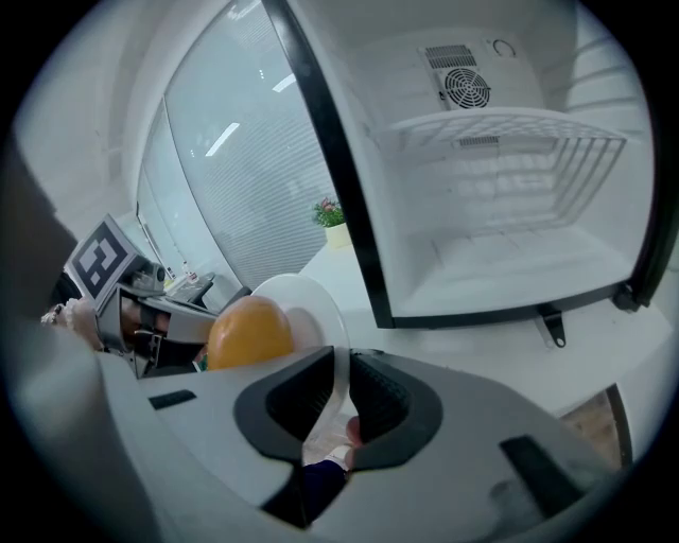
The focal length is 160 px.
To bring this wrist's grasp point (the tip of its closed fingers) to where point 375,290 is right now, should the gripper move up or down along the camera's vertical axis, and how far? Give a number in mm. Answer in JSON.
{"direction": "up", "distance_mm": 31}

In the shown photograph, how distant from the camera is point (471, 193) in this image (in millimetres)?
226

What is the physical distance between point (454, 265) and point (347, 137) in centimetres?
19.1

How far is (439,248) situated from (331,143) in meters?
0.216

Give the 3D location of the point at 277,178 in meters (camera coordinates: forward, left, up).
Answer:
(0.656, 0.294, 0.413)

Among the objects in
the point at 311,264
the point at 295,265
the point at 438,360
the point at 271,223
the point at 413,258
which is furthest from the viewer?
the point at 295,265

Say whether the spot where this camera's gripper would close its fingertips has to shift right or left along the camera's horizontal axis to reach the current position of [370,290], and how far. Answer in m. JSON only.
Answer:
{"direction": "right", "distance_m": 0.037}

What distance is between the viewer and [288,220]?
2.506ft

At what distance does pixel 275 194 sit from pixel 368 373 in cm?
82.5

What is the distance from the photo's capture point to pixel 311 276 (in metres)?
0.434

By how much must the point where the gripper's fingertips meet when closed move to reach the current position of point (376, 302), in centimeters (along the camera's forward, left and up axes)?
(5.6, -4.4, 1.6)

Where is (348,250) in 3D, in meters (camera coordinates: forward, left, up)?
(0.507, -0.024, 0.055)

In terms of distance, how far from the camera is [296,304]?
0.429 ft

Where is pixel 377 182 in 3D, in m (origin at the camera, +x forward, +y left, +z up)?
(0.116, -0.029, 0.067)

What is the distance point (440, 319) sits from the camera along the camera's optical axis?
147mm

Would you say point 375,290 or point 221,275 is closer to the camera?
point 375,290

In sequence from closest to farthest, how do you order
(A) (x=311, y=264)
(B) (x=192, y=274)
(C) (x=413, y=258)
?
1. (C) (x=413, y=258)
2. (A) (x=311, y=264)
3. (B) (x=192, y=274)

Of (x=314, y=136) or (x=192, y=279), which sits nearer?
(x=314, y=136)

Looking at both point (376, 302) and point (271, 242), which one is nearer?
point (376, 302)

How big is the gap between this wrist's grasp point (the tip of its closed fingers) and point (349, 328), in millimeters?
137

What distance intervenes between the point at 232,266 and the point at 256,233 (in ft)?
1.659

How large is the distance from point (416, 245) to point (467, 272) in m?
0.100

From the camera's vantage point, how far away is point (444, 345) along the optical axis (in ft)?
0.518

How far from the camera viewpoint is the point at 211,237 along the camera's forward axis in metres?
1.057

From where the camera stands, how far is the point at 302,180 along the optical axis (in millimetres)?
629

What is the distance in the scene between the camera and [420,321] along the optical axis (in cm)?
15.7

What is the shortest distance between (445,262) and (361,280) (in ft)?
0.583
